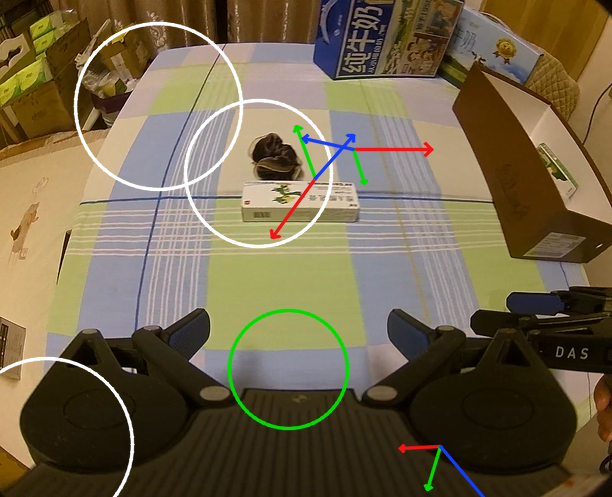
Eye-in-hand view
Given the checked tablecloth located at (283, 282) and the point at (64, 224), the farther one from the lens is the point at (64, 224).
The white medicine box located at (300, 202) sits 29.8 cm from the camera.
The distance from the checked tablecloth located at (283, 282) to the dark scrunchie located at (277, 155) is 15.0 cm.
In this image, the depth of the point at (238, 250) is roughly 29.0 cm.
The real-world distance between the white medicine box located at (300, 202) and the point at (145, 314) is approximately 19.6 cm.
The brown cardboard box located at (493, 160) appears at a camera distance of 35.7 cm.
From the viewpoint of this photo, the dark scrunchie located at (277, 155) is 32.4 cm away.
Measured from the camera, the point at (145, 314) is 24.5 cm away.
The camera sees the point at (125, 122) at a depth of 37.5 cm.
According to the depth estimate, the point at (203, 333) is 13.1 cm from the camera.
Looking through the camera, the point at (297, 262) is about 28.9 cm away.
